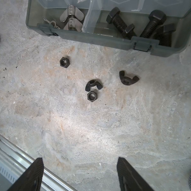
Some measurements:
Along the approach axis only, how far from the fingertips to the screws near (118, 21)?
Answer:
The screws near (118, 21) is 18.0 centimeters ahead.
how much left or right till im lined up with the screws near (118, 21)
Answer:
Probably 7.6 centimeters right.
